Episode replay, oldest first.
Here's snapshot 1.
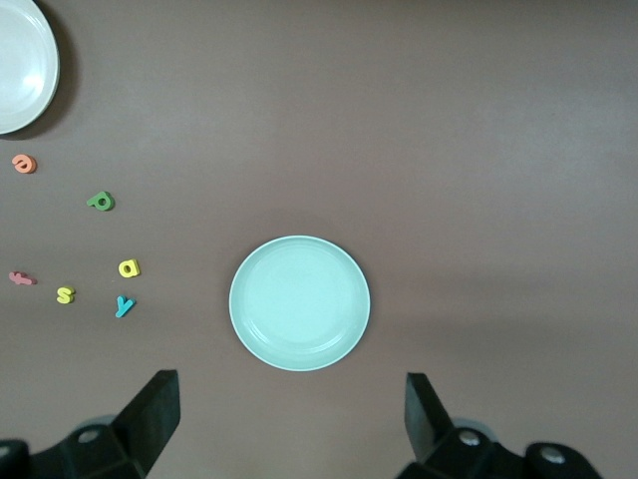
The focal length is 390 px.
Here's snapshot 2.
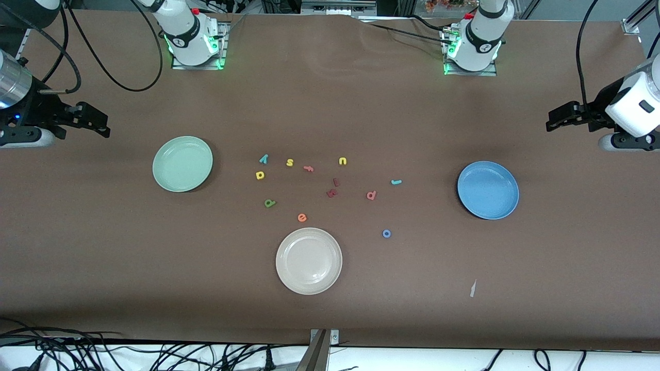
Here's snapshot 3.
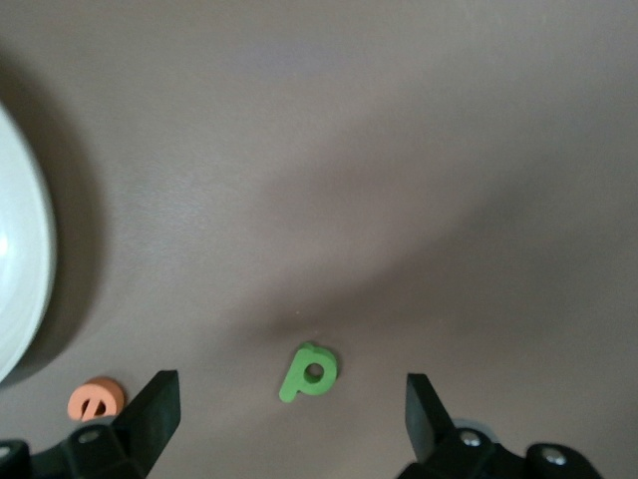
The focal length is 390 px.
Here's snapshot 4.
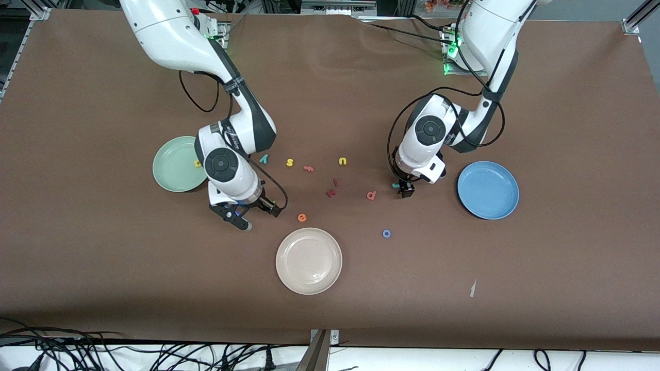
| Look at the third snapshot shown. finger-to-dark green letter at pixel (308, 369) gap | 44 mm |
